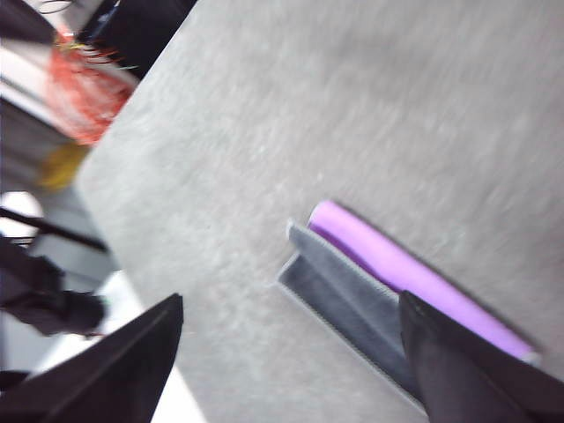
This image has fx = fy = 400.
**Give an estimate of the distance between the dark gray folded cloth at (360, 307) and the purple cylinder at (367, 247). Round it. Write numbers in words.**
six centimetres

